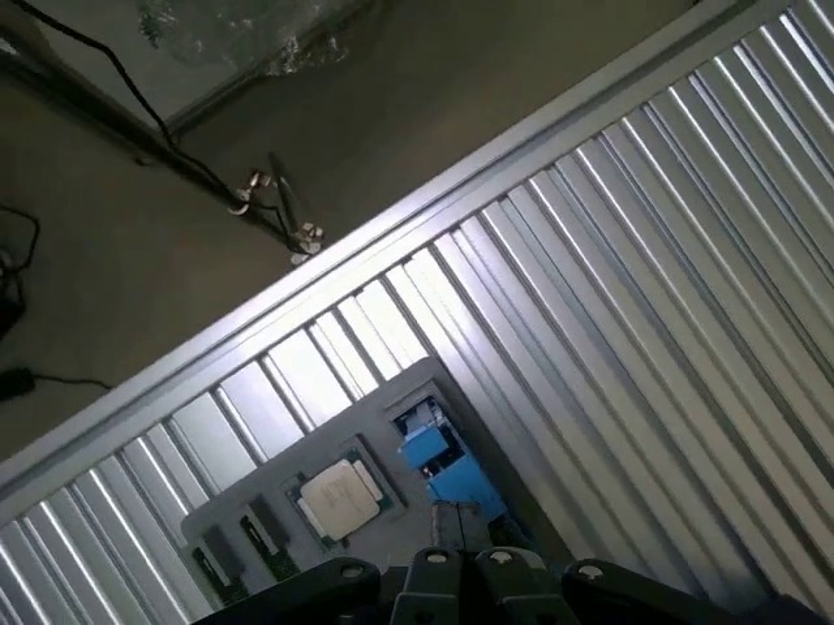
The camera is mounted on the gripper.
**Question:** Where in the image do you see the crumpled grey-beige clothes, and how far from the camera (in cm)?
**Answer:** not in frame

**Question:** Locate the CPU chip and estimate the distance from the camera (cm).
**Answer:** [340, 498], 32.4 cm

